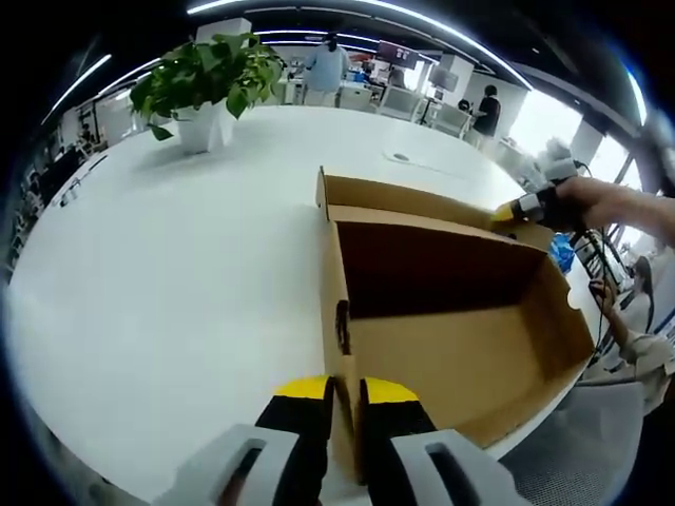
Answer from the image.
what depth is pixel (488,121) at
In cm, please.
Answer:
200.4 cm
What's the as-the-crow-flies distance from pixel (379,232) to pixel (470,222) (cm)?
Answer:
24.3 cm
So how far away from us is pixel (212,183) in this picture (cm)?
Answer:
29.9 cm
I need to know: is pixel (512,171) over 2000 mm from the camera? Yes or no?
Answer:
Yes
